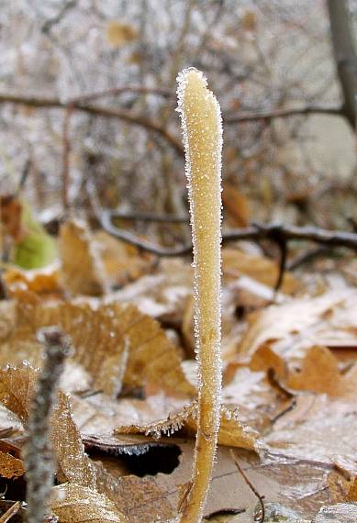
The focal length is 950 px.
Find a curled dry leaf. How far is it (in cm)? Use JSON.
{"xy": [188, 423], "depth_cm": 20.8}
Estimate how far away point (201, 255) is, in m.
0.166
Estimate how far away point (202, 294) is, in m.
0.169
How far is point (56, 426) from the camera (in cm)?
19.0
